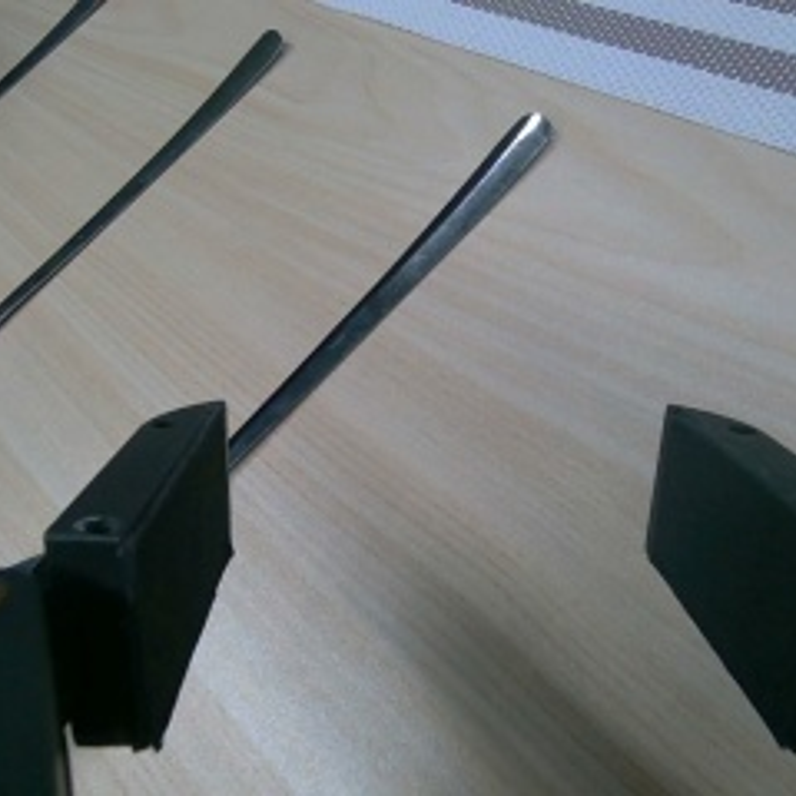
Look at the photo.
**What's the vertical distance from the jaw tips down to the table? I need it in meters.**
0.030

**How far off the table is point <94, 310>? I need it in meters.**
0.000

